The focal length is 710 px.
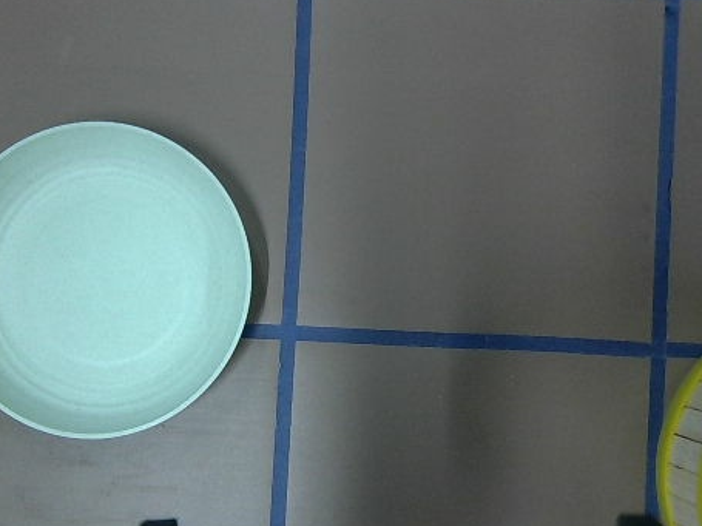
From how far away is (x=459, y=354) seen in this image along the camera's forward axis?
47.0cm

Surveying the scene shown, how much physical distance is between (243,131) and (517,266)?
0.669ft

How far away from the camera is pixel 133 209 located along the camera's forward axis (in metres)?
0.475

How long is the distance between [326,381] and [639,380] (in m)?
0.205

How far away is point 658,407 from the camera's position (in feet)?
1.530

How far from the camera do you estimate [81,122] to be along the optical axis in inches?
18.97

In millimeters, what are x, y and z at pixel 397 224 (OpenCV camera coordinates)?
(31, -26, 476)

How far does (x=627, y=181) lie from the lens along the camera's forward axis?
18.76 inches

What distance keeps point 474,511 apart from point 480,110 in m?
0.265

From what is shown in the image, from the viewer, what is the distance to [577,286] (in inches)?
18.59

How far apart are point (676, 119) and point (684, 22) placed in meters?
0.066

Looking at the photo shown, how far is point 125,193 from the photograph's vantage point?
0.475 m

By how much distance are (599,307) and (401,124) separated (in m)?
0.178

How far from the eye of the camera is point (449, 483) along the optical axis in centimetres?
46.5

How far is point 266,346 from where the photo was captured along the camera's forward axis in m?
0.472

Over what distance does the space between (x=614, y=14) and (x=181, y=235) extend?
32.6 cm

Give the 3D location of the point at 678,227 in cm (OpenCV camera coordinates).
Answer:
(21.6, -2.3, 47.4)

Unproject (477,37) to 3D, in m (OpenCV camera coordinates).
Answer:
(0.085, -0.151, 0.483)
